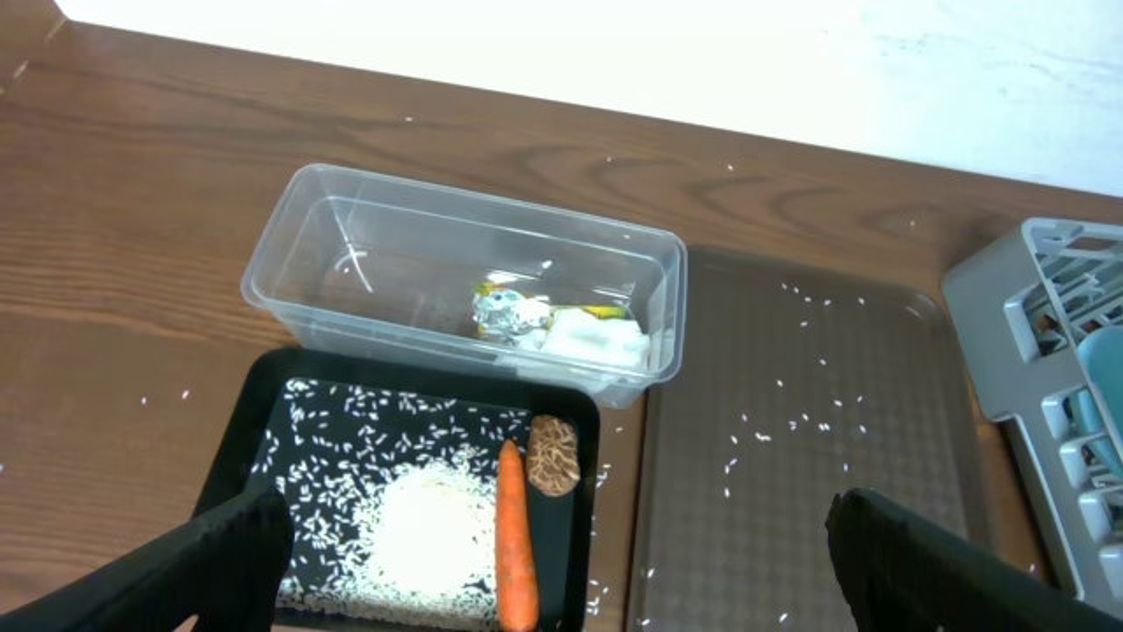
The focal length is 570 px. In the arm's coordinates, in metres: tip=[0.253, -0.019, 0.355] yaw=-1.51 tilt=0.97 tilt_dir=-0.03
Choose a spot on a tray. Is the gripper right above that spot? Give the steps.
Tray: at (730, 560)
Going straight down, the gripper lands at: (494, 604)
Offset right in the picture ≈ 0.181 m
Offset up in the picture ≈ 0.033 m
Picture right, in the arm's axes = (cos(yaw), sin(yaw)) = (cos(-1.51), sin(-1.51)) = (0.061, -0.998)
Picture up, in the arm's axes = (-sin(yaw), cos(yaw)) = (0.998, 0.061)
Move = offset right * picture right + offset up * picture up = 0.181 * (0.061, -0.998) + 0.033 * (0.998, 0.061) = (0.044, -0.179) m
New position = tip + move = (0.253, -0.019) + (0.044, -0.179) = (0.297, -0.198) m
Length of the move = sqrt(0.044^2 + (-0.179)^2) = 0.184 m
Lined up (within 0.02 m)? 0.184 >= 0.02, so no
